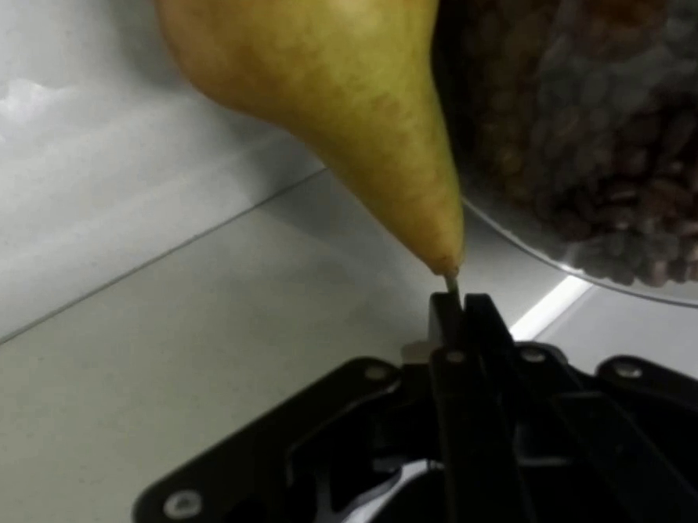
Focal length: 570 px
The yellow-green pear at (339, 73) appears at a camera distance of 12.3 centimeters.
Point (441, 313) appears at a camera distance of 15.1 centimeters.
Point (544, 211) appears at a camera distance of 16.1 centimeters.
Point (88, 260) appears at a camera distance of 17.7 centimeters.
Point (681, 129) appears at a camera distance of 12.0 centimeters.
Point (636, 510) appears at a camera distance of 7.5 centimeters.
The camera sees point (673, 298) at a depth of 16.0 centimeters.
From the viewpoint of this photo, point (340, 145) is 14.2 centimeters away.
